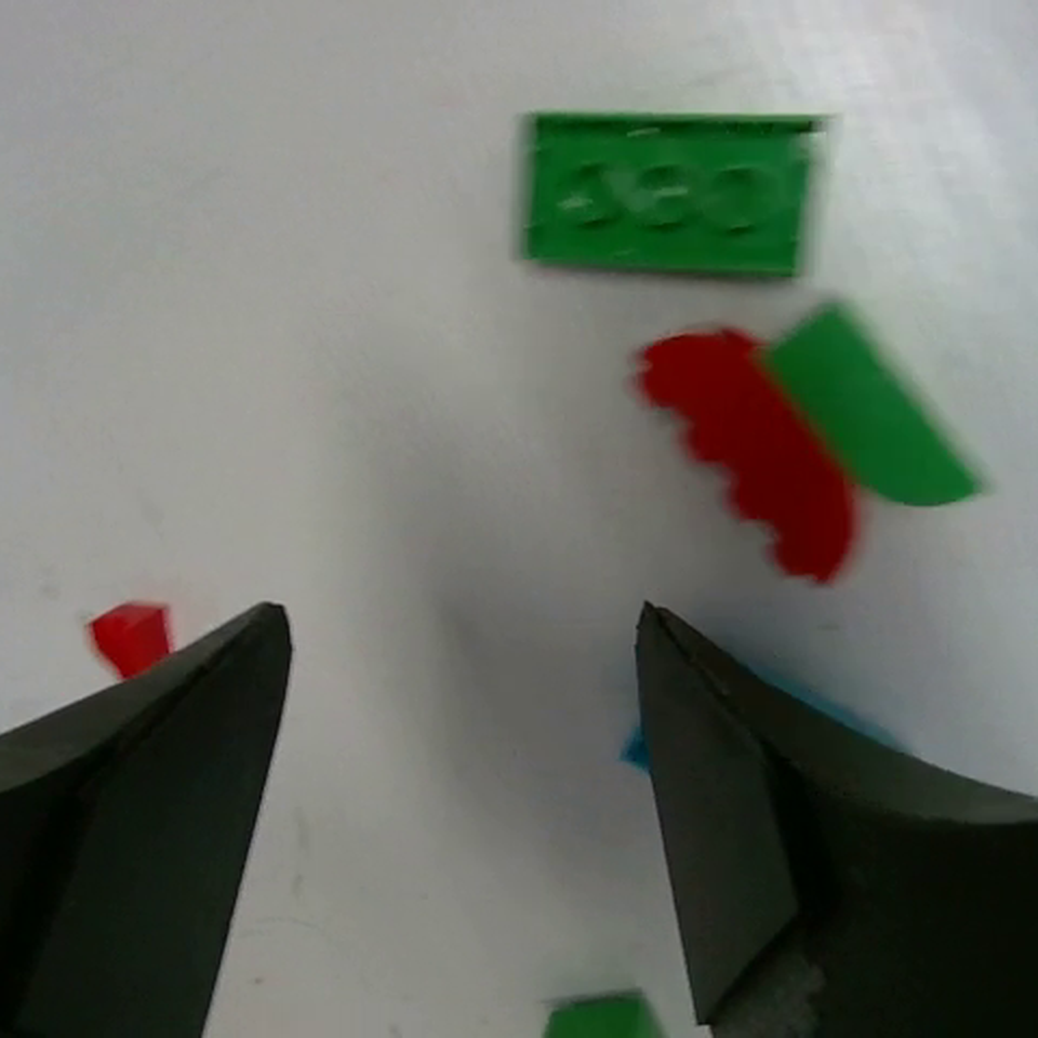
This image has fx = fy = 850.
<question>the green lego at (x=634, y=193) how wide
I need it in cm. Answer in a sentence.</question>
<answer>The green lego at (x=634, y=193) has a width of 3.3 centimetres.</answer>
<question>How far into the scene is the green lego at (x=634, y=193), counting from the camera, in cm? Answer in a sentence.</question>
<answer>The distance from the camera to the green lego at (x=634, y=193) is 18.8 centimetres.</answer>
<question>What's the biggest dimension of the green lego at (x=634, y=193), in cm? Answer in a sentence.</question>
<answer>End to end, the green lego at (x=634, y=193) spans about 6.0 centimetres.</answer>
